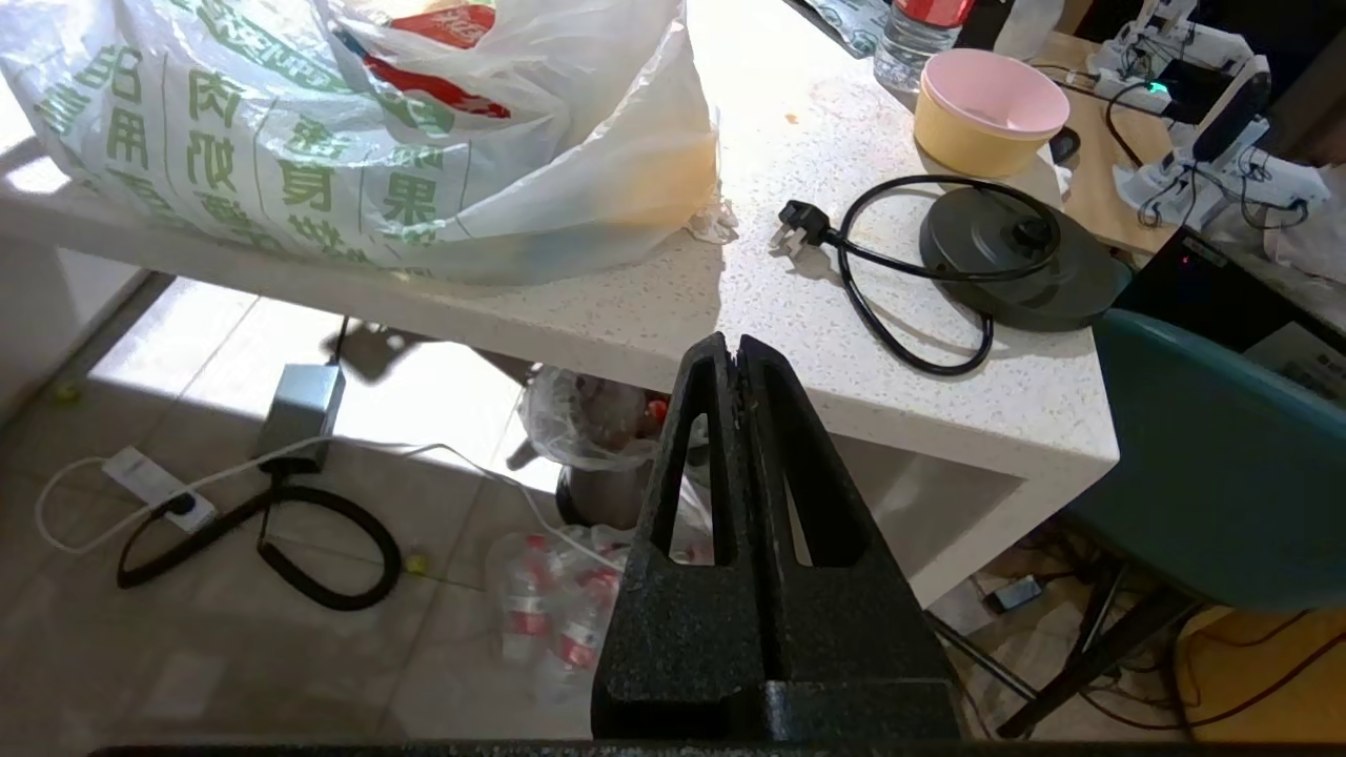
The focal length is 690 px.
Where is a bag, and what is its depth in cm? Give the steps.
Pixel: (511, 171)
Edges: (42, 141), (714, 141)
Size in the image = 714 - 42 = 672 px
Real size ≈ 34.7 cm
Depth = focal length · real size / size in the image = 690 · 34.7 / 672 = 35.6 cm
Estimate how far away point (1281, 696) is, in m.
1.016
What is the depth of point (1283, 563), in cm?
61.3
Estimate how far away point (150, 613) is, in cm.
103.2
